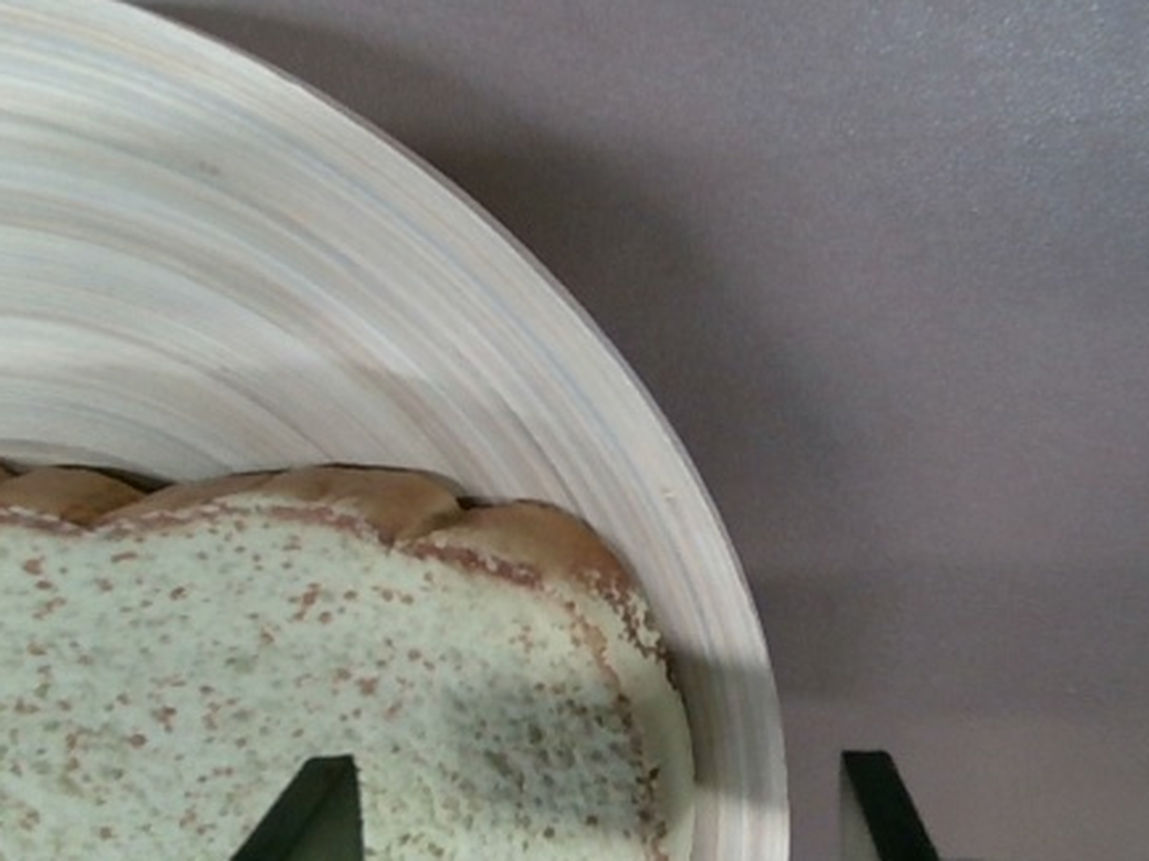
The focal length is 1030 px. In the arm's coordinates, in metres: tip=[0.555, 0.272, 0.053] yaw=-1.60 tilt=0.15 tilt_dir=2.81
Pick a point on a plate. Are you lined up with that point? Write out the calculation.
Plate: at (112, 246)
Spot straight below the gripper: (601, 777)
Gap right in the image ≈ -0.080 m
Gap up in the image ≈ 0.086 m
Image right, in the arm's axes = (cos(yaw), sin(yaw)) = (cos(-1.60), sin(-1.60)) = (-0.029, -1.000)
Image up, in the arm's axes = (-sin(yaw), cos(yaw)) = (1.000, -0.029)
Move = gap right × image right + gap up × image up = -0.080 × (-0.029, -1.000) + 0.086 × (1.000, -0.029) = (0.088, 0.078) m
Goal = tip + move = (0.555, 0.272) + (0.088, 0.078) = (0.643, 0.350) m
Distance to move = √(0.088² + 0.078²) = 0.118 m
Lined up (within 0.02 m)? 0.118 ≥ 0.02, so no
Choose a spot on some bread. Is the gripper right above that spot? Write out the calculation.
Bread: at (141, 656)
Spot straight below the gripper: (601, 777)
Gap right in the image ≈ -0.079 m
Gap up in the image ≈ 0.018 m
Image right, in the arm's axes = (cos(yaw), sin(yaw)) = (cos(-1.60), sin(-1.60)) = (-0.029, -1.000)
Image up, in the arm's axes = (-sin(yaw), cos(yaw)) = (1.000, -0.029)
Move = gap right × image right + gap up × image up = -0.079 × (-0.029, -1.000) + 0.018 × (1.000, -0.029) = (0.020, 0.078) m
Goal = tip + move = (0.555, 0.272) + (0.020, 0.078) = (0.575, 0.350) m
Distance to move = √(0.020² + 0.078²) = 0.081 m
Lined up (within 0.02 m)? 0.081 ≥ 0.02, so no
